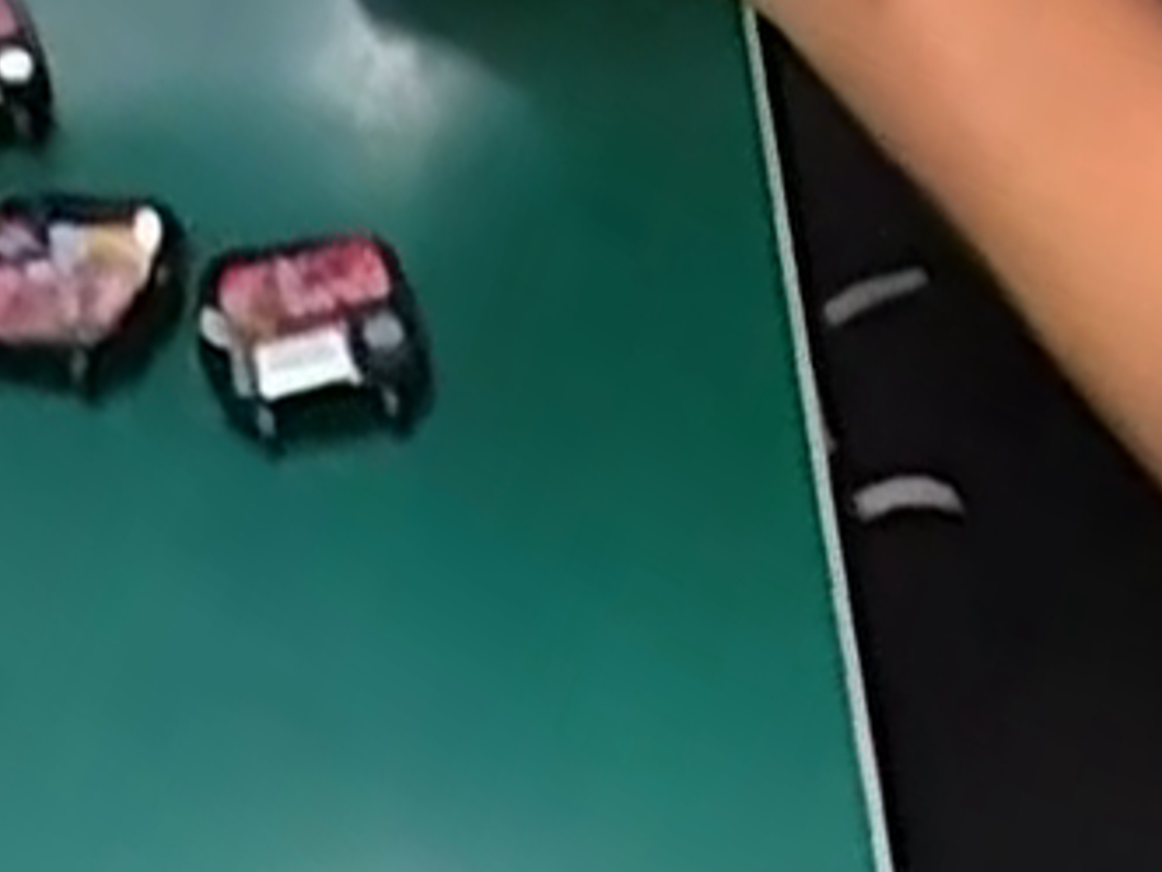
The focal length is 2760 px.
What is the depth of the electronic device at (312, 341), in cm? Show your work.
Edge pixels: (197, 341), (426, 341)
True size ~ 4.2 cm
Size in pixels = 426 - 197 = 229 px
Distance from the camera = focal length * true size / size in pixels = 2760 * 4.2 / 229 = 50.6 cm
